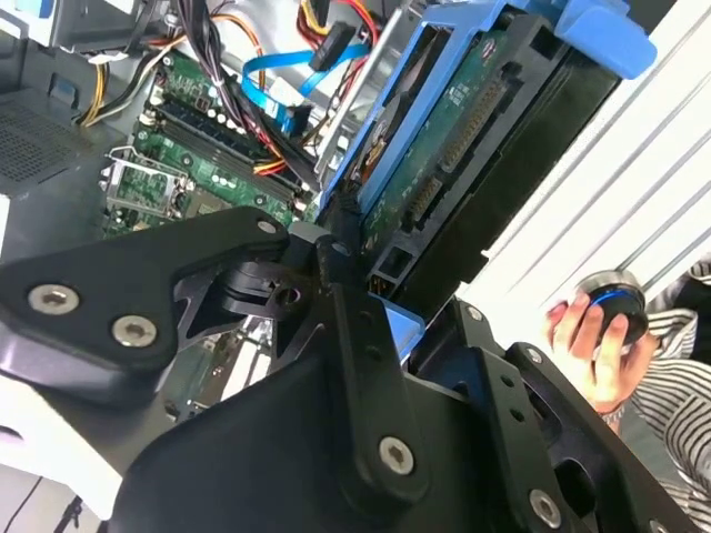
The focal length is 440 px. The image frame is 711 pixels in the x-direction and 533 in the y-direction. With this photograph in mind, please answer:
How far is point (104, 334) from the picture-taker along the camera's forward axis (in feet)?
0.205

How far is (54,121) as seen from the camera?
367 mm

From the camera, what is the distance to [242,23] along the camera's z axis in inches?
13.42

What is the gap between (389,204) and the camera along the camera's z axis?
12.9cm

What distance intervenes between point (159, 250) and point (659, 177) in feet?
1.509

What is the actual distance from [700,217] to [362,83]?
37.8cm

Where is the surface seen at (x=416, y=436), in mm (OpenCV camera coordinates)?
(10, 26, 67)

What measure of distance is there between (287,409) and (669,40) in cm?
43.5

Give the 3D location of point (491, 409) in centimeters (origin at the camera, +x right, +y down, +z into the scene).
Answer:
(2.6, 2.7, 8.2)

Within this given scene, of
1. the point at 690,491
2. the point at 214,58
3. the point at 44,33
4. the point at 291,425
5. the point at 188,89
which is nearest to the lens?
the point at 291,425

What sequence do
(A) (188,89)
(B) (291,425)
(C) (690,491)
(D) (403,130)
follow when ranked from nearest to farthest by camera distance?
1. (B) (291,425)
2. (D) (403,130)
3. (A) (188,89)
4. (C) (690,491)

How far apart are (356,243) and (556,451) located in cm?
7.5

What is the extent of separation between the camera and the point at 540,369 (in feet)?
0.364

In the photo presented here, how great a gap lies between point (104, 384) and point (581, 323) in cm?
46.6

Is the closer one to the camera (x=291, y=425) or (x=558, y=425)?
(x=291, y=425)

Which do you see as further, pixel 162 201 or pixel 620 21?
pixel 162 201

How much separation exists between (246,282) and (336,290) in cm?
2.6

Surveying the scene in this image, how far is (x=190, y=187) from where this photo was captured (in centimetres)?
41.7

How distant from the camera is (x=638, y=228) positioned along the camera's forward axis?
1.412 feet

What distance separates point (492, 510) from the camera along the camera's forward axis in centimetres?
6.7

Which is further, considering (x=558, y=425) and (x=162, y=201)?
(x=162, y=201)

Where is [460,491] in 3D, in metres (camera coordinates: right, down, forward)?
(0.017, 0.036, 0.070)

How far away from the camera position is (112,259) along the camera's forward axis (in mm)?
75
